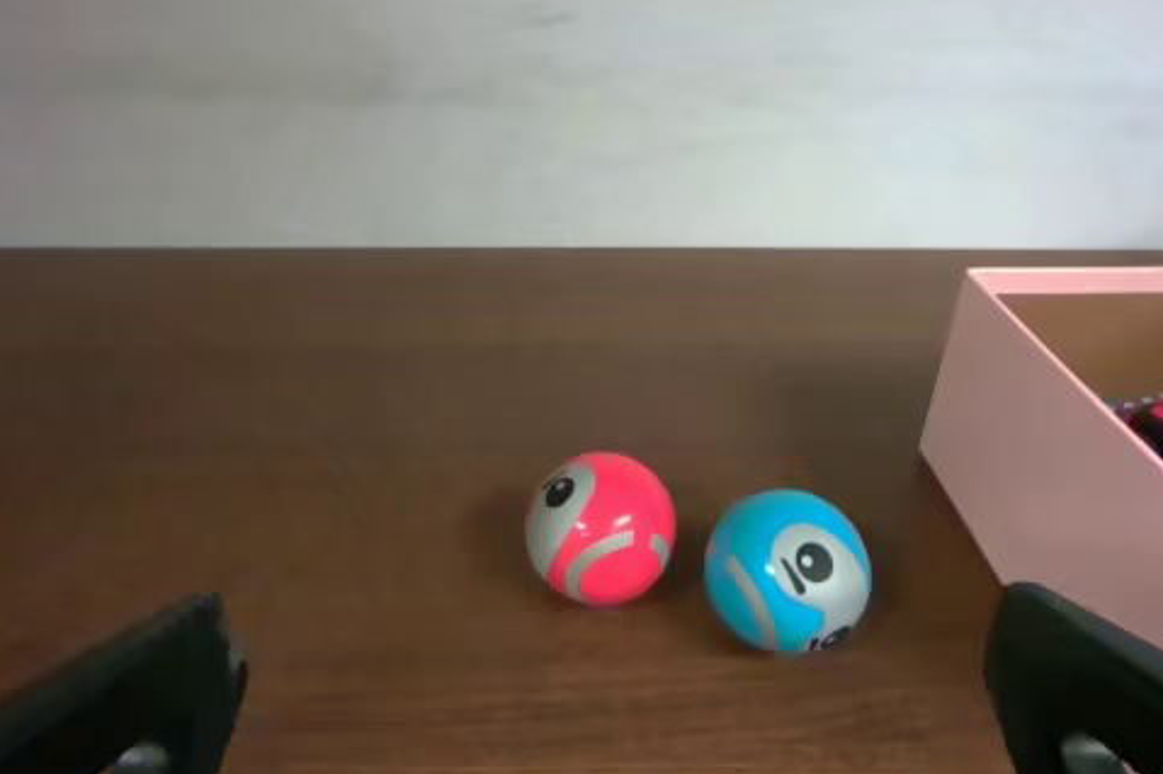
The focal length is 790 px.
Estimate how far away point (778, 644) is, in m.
0.273
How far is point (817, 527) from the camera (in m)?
0.274
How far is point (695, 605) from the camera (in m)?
0.313
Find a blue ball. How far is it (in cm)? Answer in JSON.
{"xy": [790, 568], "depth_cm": 26.7}
